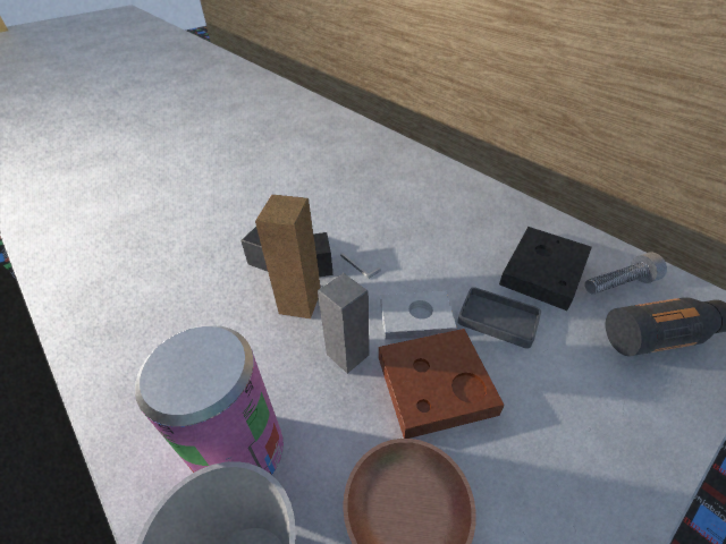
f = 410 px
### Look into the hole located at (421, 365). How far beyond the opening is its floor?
roughly 5 millimetres

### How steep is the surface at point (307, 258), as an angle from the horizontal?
roughly 90 degrees

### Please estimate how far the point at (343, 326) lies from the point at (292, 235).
roughly 86 millimetres

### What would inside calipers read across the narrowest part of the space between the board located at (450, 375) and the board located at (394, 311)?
roughly 7 millimetres

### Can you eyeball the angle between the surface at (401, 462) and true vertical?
roughly 55 degrees

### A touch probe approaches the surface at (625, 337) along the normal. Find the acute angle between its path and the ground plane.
roughly 0 degrees

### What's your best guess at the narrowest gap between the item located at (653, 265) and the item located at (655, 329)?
roughly 32 millimetres

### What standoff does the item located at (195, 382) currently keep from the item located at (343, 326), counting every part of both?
roughly 72 millimetres

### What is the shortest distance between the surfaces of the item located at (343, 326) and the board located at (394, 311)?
roughly 24 millimetres

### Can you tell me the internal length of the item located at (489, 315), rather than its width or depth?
roughly 67 millimetres

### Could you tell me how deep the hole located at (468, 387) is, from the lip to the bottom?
roughly 4 millimetres

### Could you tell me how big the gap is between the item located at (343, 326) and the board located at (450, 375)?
roughly 9 millimetres

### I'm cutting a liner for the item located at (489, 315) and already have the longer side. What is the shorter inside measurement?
roughly 42 millimetres

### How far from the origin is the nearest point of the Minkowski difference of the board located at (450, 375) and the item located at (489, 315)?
roughly 17 millimetres

